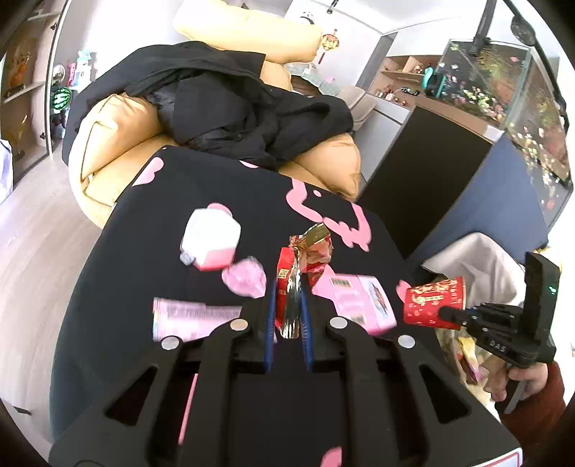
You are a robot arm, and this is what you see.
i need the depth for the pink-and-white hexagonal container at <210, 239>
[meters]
0.218 m
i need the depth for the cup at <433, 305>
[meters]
0.218 m
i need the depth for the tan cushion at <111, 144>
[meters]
0.307 m
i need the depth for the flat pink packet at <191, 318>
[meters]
0.168 m
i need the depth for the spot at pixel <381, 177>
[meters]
0.838 m
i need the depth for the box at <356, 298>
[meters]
0.226 m
